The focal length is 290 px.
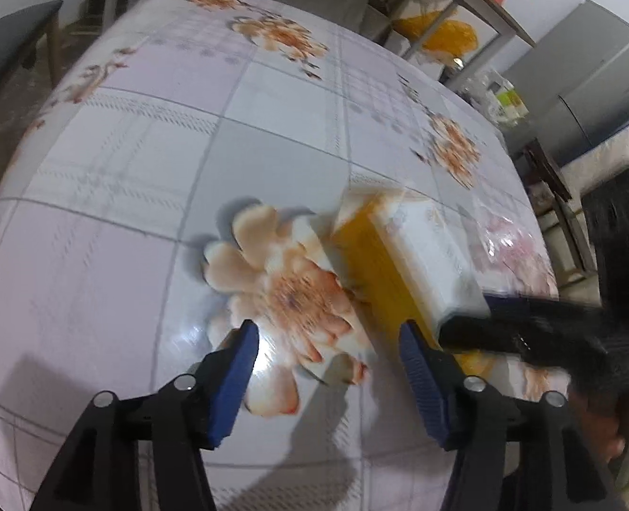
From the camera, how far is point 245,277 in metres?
0.14

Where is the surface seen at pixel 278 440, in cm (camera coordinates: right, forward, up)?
(-1.7, 11.1, -8.3)

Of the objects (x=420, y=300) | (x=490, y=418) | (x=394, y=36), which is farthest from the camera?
(x=394, y=36)

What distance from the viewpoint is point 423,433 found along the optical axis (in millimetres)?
143

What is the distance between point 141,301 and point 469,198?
1.051 ft

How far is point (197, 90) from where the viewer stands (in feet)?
0.58

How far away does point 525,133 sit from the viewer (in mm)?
1368

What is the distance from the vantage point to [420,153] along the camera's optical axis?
0.913 feet

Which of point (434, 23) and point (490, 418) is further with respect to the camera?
point (434, 23)

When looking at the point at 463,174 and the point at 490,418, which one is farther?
the point at 463,174

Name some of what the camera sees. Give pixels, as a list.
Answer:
- yellow bag [439, 34]
- crumpled pinkish clear wrapper [511, 241]
- grey fridge [601, 79]

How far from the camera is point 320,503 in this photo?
0.336ft

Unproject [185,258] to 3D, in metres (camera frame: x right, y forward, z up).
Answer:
(-0.061, 0.129, -0.002)

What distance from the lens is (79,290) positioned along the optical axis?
9.7cm

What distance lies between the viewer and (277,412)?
0.12 metres

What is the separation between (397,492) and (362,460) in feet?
0.12

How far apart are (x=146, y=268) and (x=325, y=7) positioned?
1.25 meters

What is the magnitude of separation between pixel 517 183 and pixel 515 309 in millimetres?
401
